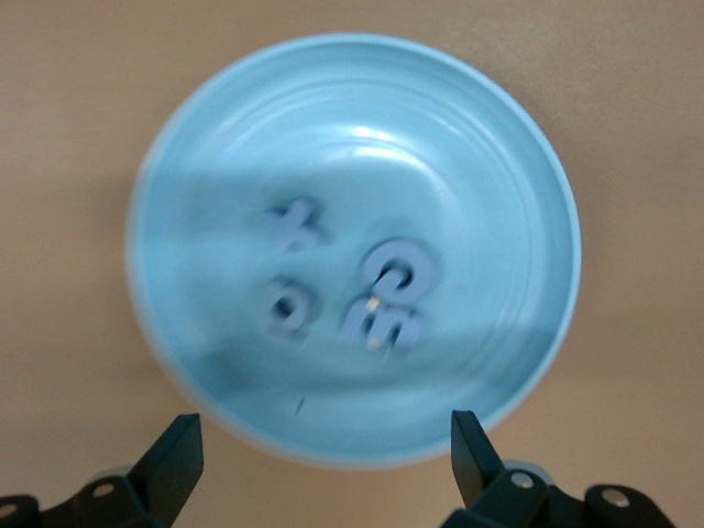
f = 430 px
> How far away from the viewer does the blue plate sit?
roughly 20.4 cm
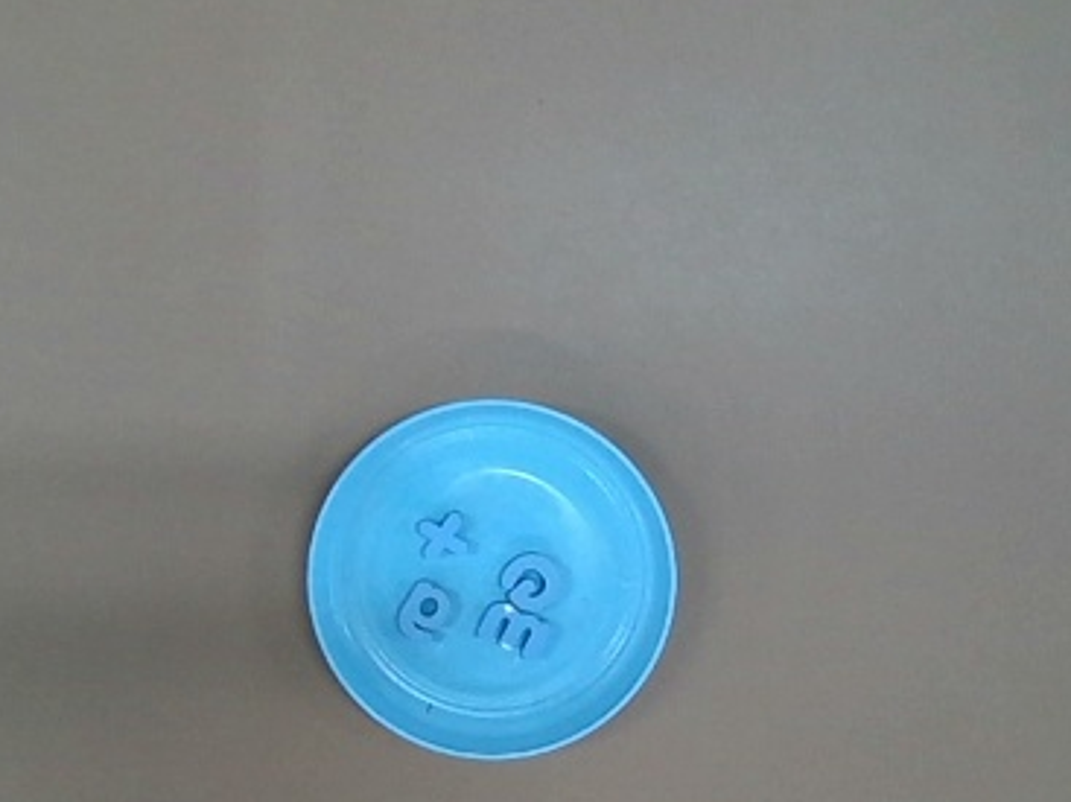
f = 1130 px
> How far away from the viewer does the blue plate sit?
roughly 62.5 cm
